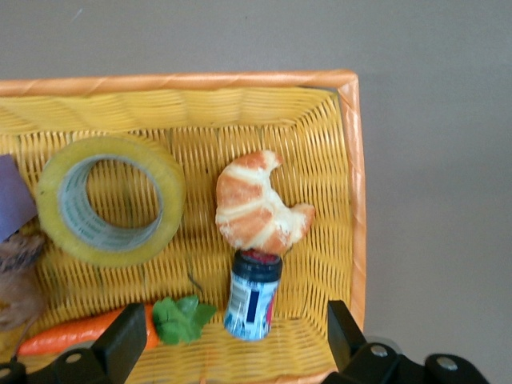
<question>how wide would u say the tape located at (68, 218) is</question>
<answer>Close to 11.3 centimeters.</answer>
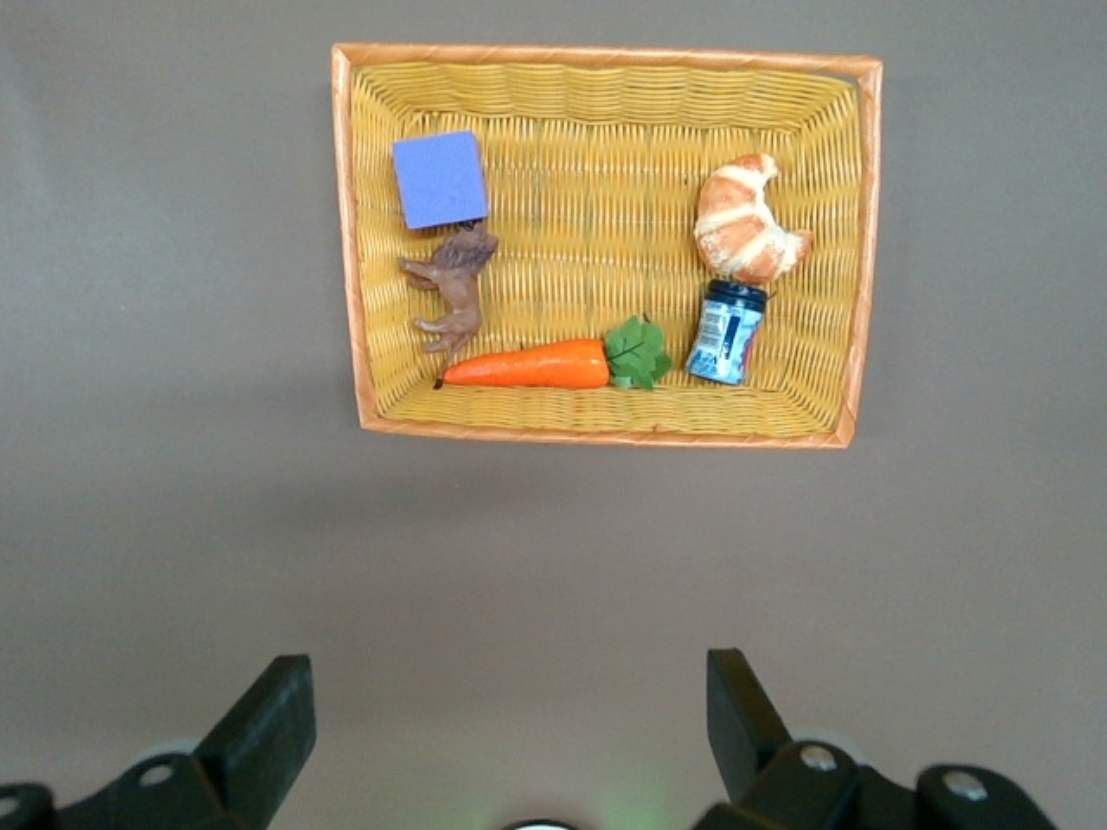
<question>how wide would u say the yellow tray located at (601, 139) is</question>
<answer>Close to 39.4 centimeters.</answer>
